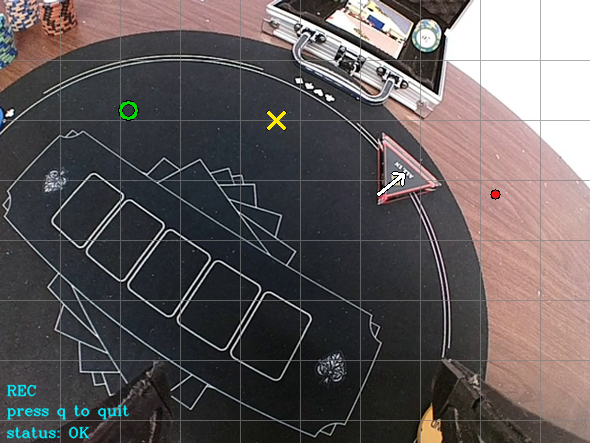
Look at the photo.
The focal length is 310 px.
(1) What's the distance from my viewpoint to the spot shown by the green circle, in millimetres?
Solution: The spot shown by the green circle sits about 208 mm away.
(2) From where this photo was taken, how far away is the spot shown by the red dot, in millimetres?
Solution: About 296 mm.
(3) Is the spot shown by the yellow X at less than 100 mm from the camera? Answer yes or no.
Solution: no
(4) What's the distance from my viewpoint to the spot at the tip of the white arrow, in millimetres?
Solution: 249 mm or so.
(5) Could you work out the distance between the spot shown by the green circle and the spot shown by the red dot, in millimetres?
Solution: I'd say 362 mm.
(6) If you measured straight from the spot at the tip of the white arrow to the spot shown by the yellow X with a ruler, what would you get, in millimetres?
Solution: My estimate is 113 mm.
